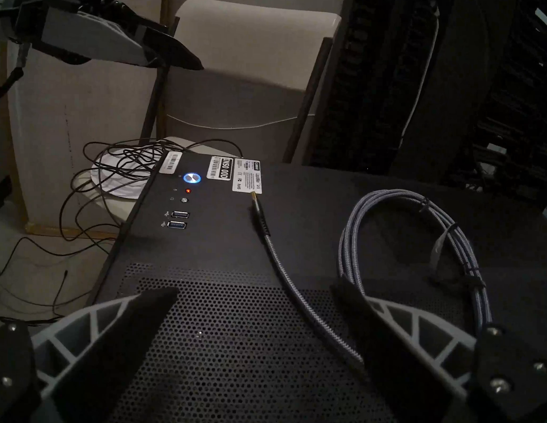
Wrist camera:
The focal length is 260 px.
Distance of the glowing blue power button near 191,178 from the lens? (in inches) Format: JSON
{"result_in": 10}
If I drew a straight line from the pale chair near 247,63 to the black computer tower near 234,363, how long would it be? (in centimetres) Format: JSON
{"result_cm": 77}
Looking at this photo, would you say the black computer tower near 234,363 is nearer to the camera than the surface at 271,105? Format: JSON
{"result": true}
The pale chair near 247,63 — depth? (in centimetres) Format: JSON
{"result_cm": 71}
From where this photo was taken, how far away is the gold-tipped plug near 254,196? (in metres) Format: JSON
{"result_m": 0.25}
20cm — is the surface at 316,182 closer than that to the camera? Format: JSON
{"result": false}
